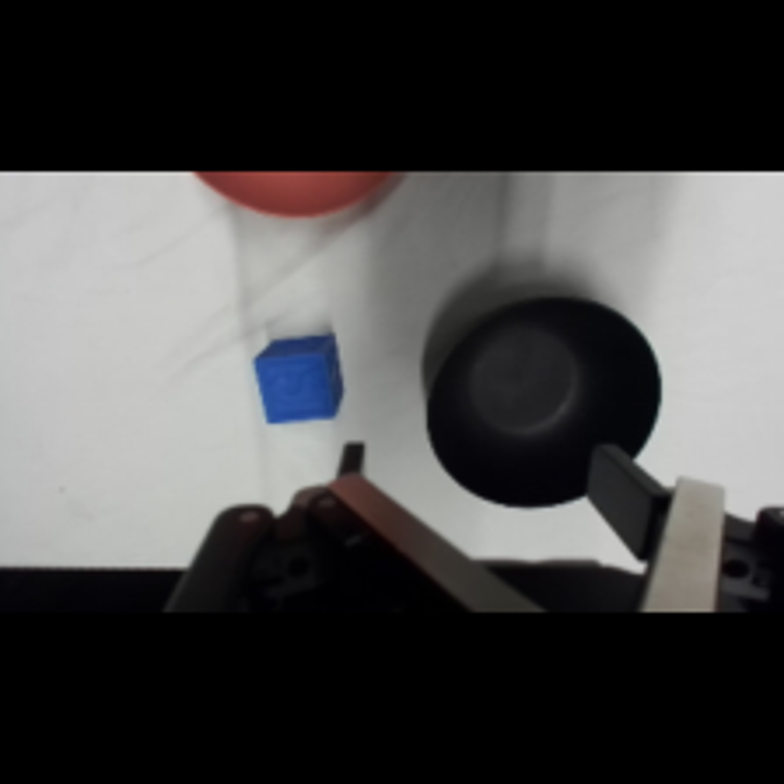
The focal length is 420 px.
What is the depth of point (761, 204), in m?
0.326
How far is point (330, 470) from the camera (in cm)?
41.7
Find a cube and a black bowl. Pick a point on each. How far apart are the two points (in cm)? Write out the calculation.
Cube: pixel (299, 379), depth ~ 33.2 cm
Black bowl: pixel (544, 400), depth ~ 38.4 cm
Offset across the image ~ 21.1 cm
Depth offset = 38.4 - 33.2 = 5.2 cm
Total distance = sqrt(offset across the image**2 + depth offset**2) = sqrt(21.1**2 + 5.2**2) = 21.7 cm
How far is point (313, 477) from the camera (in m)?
0.421
